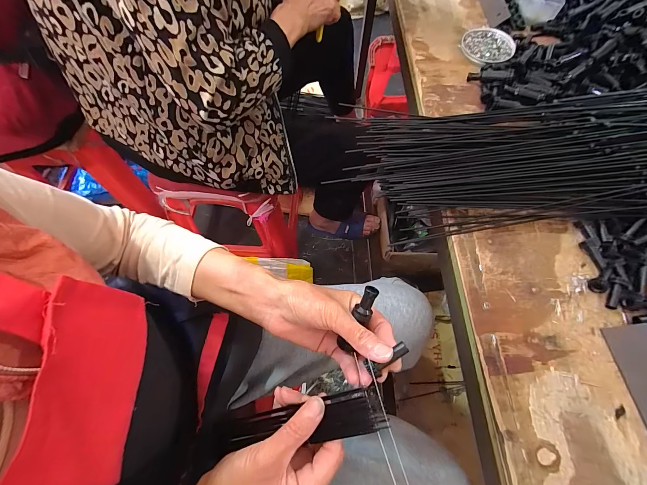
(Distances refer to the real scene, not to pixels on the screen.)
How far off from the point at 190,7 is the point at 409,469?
2.002ft

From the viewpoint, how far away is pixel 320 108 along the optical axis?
1.278m

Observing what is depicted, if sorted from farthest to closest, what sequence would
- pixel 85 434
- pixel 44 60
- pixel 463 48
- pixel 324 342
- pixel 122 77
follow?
pixel 44 60 → pixel 463 48 → pixel 122 77 → pixel 324 342 → pixel 85 434

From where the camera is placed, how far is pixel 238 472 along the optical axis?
0.238m

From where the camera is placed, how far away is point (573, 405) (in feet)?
1.002

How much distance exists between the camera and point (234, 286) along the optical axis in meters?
0.303

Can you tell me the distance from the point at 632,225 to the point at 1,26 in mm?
1061

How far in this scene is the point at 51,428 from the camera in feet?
0.545

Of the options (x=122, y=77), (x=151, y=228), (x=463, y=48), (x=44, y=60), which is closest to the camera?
(x=151, y=228)

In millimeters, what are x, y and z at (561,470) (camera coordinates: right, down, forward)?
(225, 216, 280)

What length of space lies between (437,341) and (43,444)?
102.5 cm

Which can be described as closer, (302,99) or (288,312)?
(288,312)

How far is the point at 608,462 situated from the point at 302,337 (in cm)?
31.8

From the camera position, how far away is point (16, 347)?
6.95 inches

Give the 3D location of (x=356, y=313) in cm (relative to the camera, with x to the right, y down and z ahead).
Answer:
(3.1, 6.6, 27.6)

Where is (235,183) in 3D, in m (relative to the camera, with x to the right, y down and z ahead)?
(-0.185, -0.124, 0.625)

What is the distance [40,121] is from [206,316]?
60.8cm

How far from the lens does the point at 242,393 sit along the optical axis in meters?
0.421

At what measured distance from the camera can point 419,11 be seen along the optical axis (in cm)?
58.1

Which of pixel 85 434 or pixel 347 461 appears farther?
pixel 347 461

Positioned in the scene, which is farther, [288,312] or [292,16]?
[292,16]

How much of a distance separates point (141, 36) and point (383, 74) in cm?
78.2

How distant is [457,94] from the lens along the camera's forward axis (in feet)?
1.614
